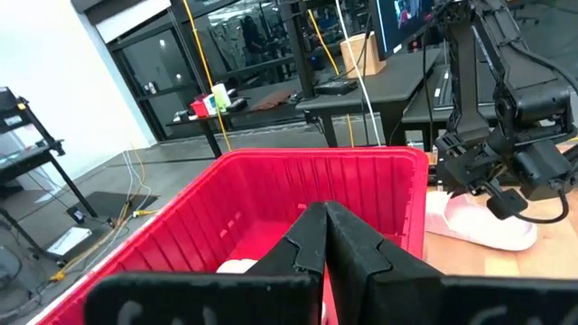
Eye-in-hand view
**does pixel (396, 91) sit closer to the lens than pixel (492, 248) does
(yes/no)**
no

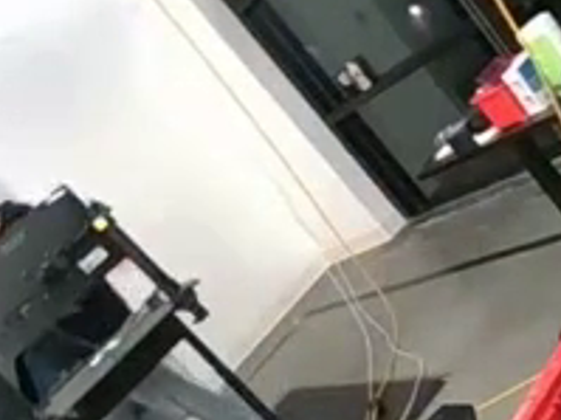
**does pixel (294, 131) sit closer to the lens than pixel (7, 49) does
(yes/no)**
no

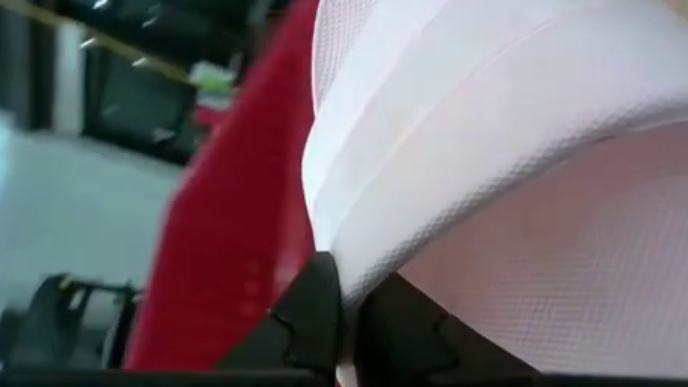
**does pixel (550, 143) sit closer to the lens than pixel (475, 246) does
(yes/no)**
yes

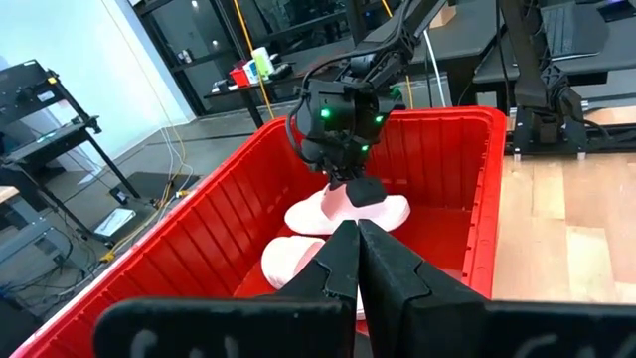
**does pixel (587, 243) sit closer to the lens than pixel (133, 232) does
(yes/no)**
yes

